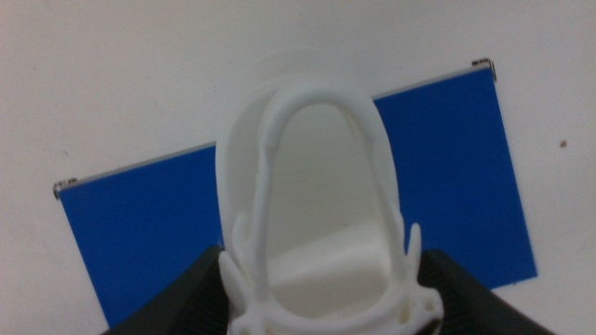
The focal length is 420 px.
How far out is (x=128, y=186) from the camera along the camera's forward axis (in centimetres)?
18.4

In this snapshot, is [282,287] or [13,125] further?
[13,125]

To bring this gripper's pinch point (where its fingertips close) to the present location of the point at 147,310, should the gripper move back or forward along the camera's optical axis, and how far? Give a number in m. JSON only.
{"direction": "back", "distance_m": 0.036}

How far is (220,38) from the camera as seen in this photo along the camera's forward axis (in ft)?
0.573

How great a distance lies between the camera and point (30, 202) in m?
0.186

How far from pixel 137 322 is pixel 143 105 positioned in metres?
0.120

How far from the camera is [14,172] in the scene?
184mm

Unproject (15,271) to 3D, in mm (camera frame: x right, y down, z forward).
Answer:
(-128, 47, 191)

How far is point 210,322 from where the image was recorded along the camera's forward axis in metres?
0.099

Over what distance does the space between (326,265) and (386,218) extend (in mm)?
34

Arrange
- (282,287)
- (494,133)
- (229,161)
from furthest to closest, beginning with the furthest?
(494,133) → (229,161) → (282,287)

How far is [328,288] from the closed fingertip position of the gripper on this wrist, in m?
0.007

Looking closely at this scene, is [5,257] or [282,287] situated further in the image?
[5,257]

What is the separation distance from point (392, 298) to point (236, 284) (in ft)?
0.142

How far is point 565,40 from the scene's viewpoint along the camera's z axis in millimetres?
171

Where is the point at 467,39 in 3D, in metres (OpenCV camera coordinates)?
(0.069, -0.052, 0.172)

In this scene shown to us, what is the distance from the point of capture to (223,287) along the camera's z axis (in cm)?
10.8

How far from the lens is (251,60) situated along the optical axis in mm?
178

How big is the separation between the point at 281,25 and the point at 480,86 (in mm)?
85

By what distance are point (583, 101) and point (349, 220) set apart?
0.374 ft

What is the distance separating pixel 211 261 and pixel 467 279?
60mm

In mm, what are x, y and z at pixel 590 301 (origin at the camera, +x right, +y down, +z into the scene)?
(128, 59, 184)

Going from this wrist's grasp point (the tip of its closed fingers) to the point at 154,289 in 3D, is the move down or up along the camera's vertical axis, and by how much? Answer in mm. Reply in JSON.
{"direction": "down", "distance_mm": 24}

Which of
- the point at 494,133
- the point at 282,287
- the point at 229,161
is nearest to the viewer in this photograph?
the point at 282,287

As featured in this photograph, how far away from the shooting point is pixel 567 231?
180mm

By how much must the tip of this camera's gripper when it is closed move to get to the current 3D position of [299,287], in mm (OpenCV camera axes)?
(-6, 4, 5)
